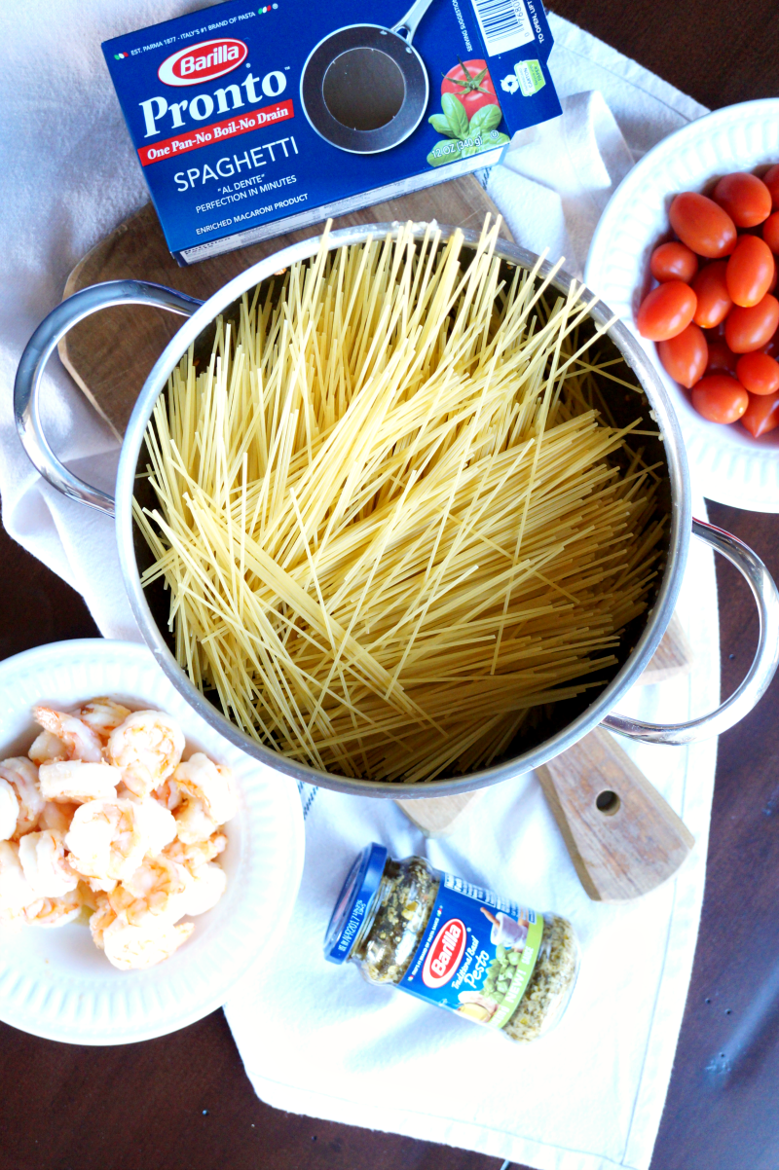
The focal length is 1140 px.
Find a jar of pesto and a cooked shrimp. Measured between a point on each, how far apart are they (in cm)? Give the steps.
Jar of pesto: pixel (454, 943), depth ≈ 47.5 cm
Cooked shrimp: pixel (116, 838), depth ≈ 45.1 cm
Offset in the image plane ≈ 14.3 cm
Depth offset = 47.5 - 45.1 = 2.4 cm
Total distance = sqrt(offset in the image plane^2 + depth offset^2) = sqrt(14.3^2 + 2.4^2) = 14.5 cm
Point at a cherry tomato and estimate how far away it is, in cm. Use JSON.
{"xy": [749, 271], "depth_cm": 46.9}
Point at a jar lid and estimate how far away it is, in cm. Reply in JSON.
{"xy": [354, 902], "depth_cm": 46.6}
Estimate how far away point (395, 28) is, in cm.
43.2
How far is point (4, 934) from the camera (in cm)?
48.0
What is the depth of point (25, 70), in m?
0.467
